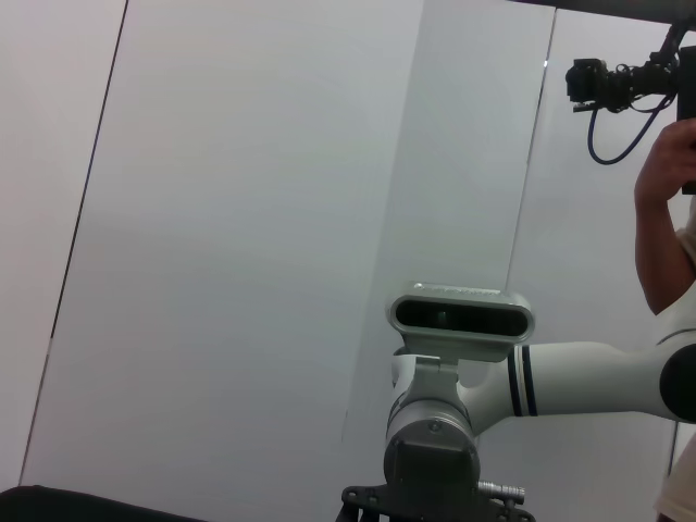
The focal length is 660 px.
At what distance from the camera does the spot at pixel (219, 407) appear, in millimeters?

Its depth is about 843 millimeters.

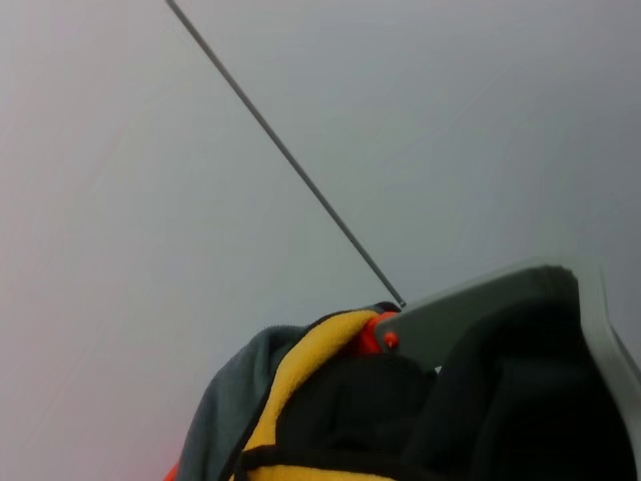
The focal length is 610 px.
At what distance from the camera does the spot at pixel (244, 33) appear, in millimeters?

Its depth is about 435 millimeters.

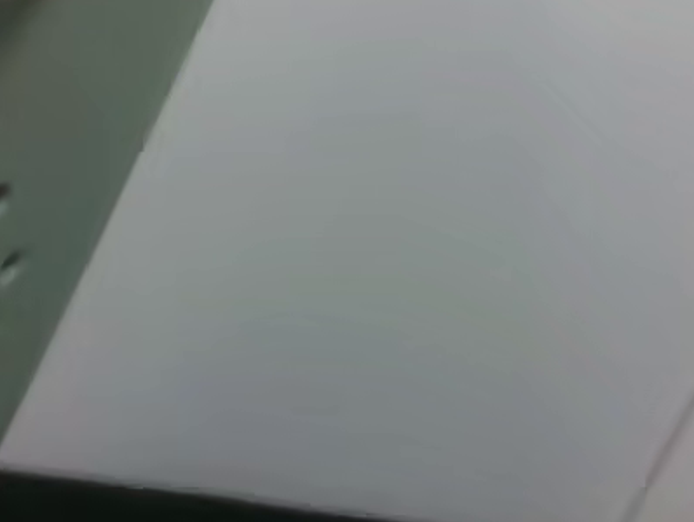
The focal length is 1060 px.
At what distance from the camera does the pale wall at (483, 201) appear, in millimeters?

Its depth is about 502 millimeters.

